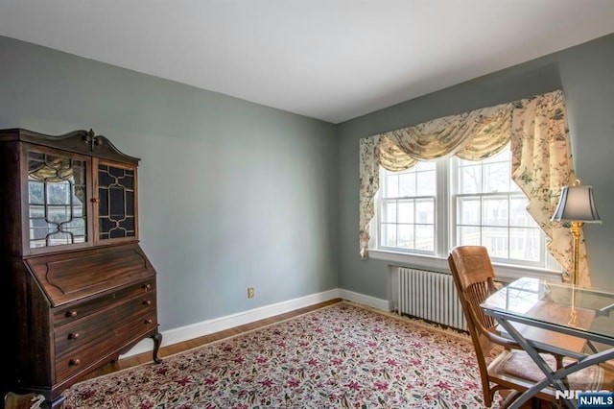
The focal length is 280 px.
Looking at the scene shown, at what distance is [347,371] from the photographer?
231cm

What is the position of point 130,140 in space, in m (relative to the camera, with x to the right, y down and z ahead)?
(-1.63, -0.59, 2.64)

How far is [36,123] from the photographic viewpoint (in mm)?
2207

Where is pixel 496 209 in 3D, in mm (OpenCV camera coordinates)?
(1893, 53, 2842)

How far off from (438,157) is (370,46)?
142 cm

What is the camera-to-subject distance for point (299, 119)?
3.94 meters

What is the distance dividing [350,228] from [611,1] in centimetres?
314

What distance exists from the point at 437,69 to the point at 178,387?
3452 millimetres

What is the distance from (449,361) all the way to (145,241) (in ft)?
9.56

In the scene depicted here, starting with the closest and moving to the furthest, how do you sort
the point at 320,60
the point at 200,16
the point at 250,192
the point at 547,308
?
1. the point at 547,308
2. the point at 200,16
3. the point at 320,60
4. the point at 250,192

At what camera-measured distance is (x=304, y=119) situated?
13.1 feet

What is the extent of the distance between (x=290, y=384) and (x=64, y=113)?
2.81 meters

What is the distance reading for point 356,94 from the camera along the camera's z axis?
10.7 feet

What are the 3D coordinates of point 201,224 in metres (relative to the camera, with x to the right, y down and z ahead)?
(-1.12, 0.21, 3.04)

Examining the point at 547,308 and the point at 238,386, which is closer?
the point at 547,308

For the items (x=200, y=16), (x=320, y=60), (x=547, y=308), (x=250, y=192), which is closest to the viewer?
(x=547, y=308)

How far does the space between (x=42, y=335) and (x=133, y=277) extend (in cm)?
66

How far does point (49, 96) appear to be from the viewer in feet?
7.42

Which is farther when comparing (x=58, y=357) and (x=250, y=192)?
(x=250, y=192)

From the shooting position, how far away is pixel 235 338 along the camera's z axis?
2.94 meters

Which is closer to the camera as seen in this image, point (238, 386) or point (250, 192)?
point (238, 386)

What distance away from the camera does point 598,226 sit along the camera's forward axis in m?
2.19

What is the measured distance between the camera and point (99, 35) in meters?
2.11
